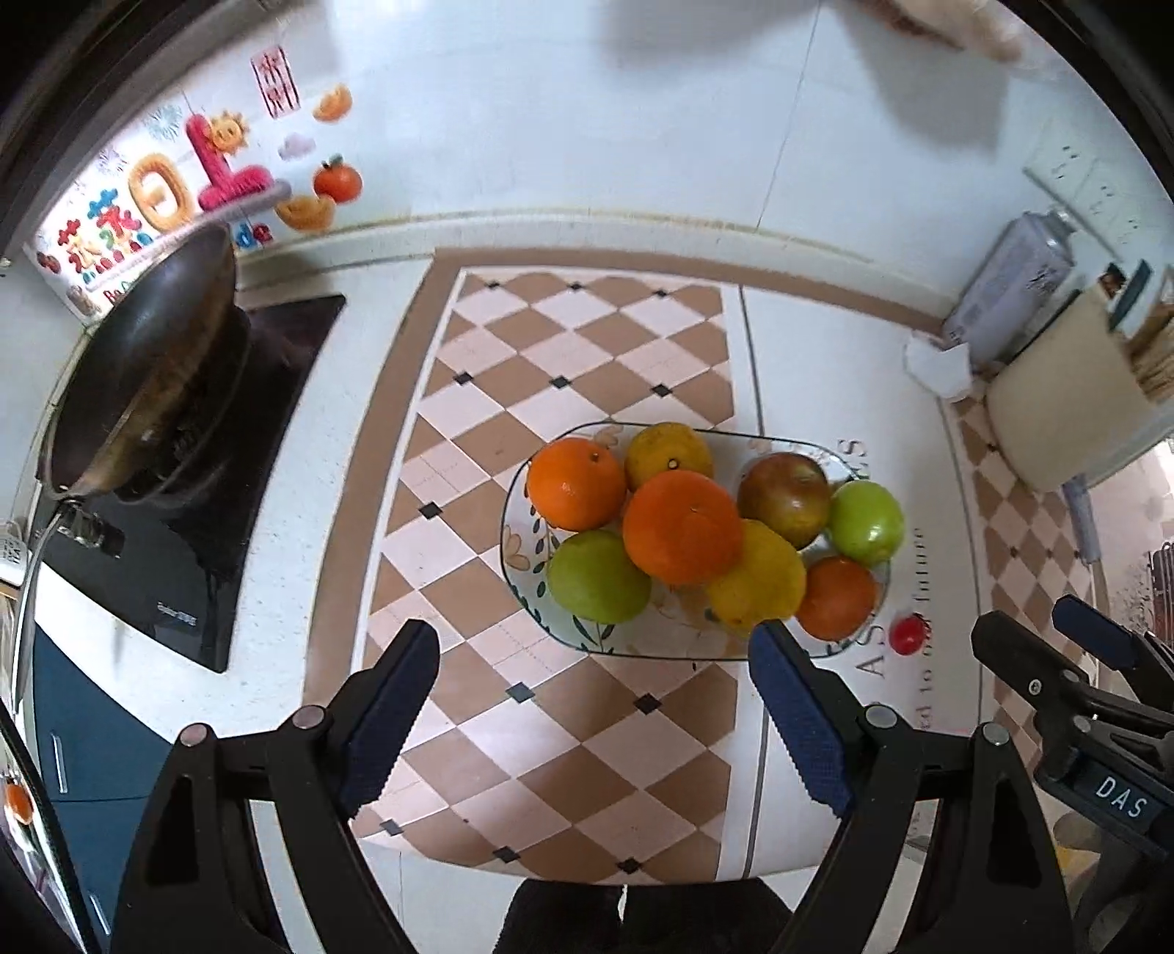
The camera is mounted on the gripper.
Getting the green apple seen at x=866, y=525 to the patterned oval plate seen at x=679, y=624 means moving it which way on screen, right or left?
left

In the wrist camera image, does the small red tomato seen at x=907, y=637 need to be moved right or left to be at the patterned oval plate seen at x=679, y=624?
left

Horizontal direction for moving the small red tomato seen at x=907, y=637 to the orange seen at x=682, y=525? (left/right)
left

is a 10 centimeters opening between the fingers wide enough for the orange seen at x=682, y=525?
yes

